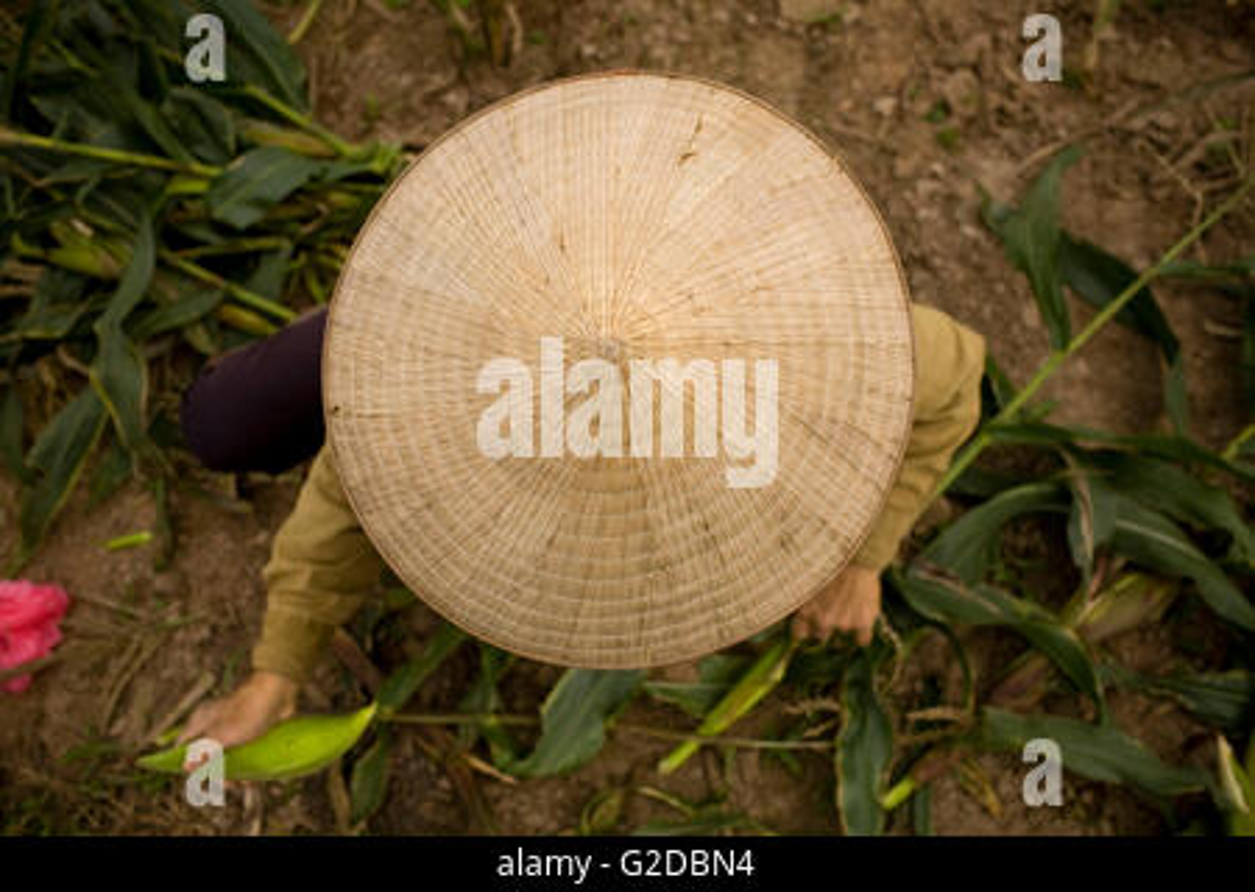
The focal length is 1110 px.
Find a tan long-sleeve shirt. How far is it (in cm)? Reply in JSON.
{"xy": [350, 558], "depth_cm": 90.4}
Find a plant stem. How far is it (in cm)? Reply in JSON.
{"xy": [617, 726], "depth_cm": 121.4}
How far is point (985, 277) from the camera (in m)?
1.280
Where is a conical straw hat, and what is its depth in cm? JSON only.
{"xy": [620, 291], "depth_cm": 68.0}
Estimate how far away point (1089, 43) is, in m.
1.312
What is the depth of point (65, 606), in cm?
128.8
